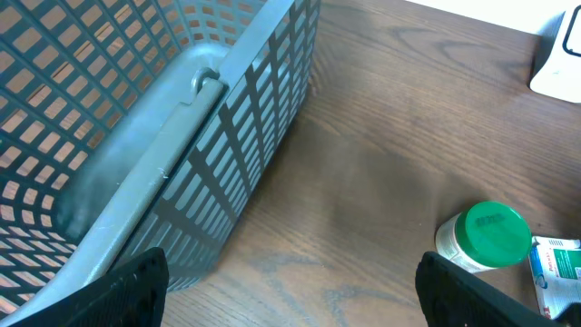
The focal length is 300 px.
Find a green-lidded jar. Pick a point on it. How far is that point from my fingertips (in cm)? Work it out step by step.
Where the fingertips would meet: pixel (289, 268), depth ≈ 9.5 cm
Green-lidded jar: pixel (483, 239), depth ≈ 29.7 cm
Ahead = object depth - fingertip depth = 29.7 - 9.5 = 20.2 cm
Right of the fingertips ≈ 19.5 cm
Down from the fingertips ≈ 4.3 cm
Total distance = √(ahead² + right² + down²) = √(20.2² + 19.5² + 4.3²) = 28.4 cm
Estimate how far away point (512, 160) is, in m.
0.42
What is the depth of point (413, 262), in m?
0.37
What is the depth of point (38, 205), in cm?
38.2
